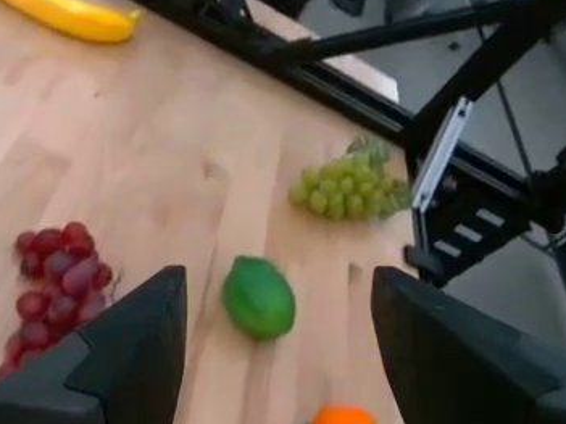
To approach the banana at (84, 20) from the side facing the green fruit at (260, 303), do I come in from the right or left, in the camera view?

right

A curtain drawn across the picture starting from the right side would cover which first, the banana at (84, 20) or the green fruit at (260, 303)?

the green fruit

